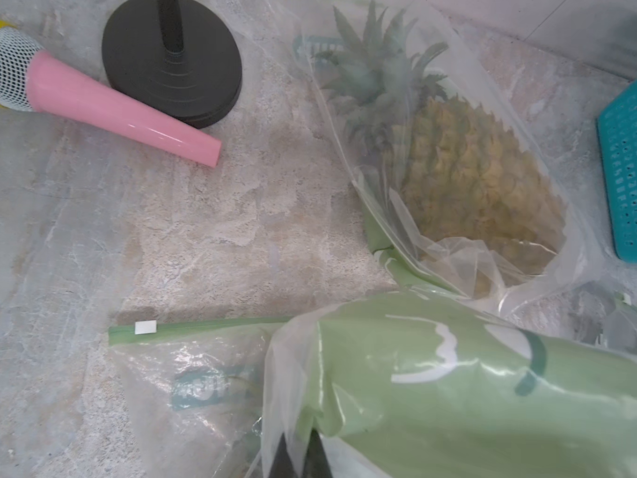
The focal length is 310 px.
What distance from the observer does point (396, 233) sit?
0.737ft

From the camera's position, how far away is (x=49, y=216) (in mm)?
218

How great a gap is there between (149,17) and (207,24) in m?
0.046

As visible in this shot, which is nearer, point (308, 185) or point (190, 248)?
point (190, 248)

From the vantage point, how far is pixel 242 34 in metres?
0.305

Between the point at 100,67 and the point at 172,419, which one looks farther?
the point at 100,67

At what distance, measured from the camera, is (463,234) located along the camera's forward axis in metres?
0.214

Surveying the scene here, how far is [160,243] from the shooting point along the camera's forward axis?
238 mm

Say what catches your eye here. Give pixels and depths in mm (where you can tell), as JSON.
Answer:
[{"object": "microphone stand", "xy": [172, 56], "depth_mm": 261}, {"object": "emptied zip-top bag", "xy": [499, 406]}]

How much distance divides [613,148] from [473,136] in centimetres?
31.1

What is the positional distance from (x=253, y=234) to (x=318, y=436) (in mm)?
197

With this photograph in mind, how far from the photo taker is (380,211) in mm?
234

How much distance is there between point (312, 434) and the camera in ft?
0.276

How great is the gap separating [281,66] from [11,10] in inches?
8.39

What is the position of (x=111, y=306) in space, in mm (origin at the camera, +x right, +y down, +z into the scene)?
(-151, 46, 217)

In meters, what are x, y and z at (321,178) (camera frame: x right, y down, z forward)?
(0.002, -0.052, 0.297)

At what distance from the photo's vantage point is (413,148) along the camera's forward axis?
0.237 m
